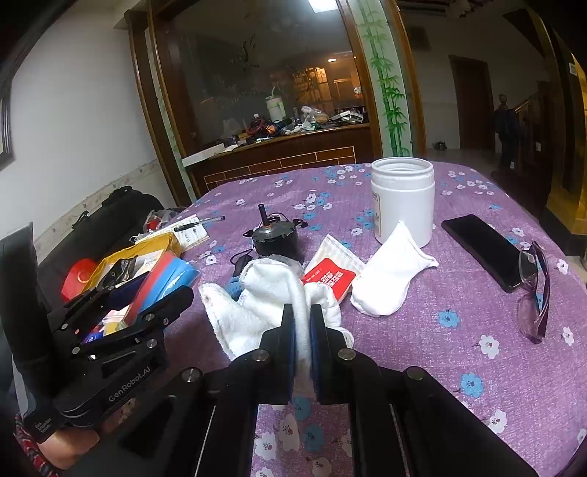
[request] what is distance between point (366, 368) and the white towel located at (257, 301)
[reply] 0.086 metres
[request] What's the range from the camera to the sponge pack located at (169, 275)?
[reply] 0.163 metres
[request] What is the distance between the camera and the white towel located at (257, 301)?
[reply] 0.138 metres
[request] Distance from camera to point (228, 99): does it exceed 2.9 metres? (Y/N)
[reply] N
[request] Tell me by how much the white sock located at (389, 279) is farther from the camera than point (366, 368).
[reply] 0.133 metres
[request] Depth check: which is nearer the camera, the black phone located at (481, 249) or point (145, 195)?
[reply] The black phone located at (481, 249)
[request] What distance is point (122, 293) from the camera at?
[reply] 0.149 metres
